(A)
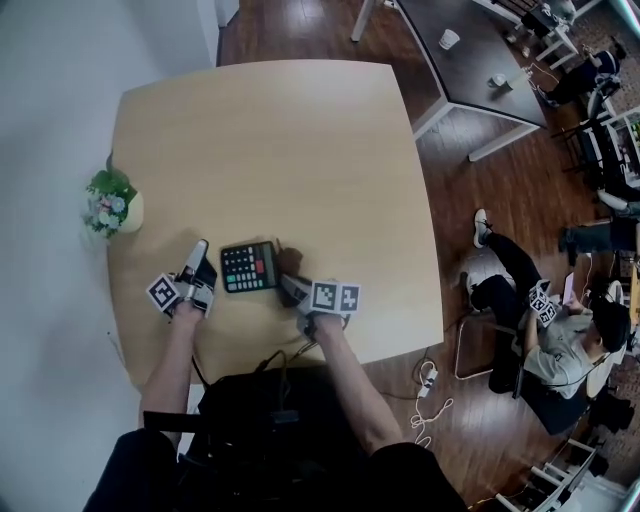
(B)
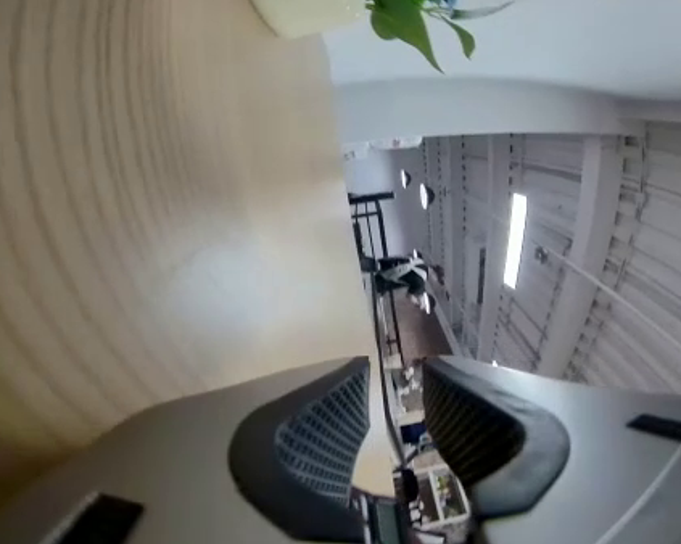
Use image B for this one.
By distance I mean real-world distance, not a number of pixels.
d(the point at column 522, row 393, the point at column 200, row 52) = 0.17 m
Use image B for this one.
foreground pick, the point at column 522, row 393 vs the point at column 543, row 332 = the point at column 522, row 393
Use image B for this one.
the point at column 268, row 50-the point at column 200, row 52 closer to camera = the point at column 200, row 52
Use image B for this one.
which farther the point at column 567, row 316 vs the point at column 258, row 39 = the point at column 567, row 316
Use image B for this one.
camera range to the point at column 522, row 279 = 2.87 m
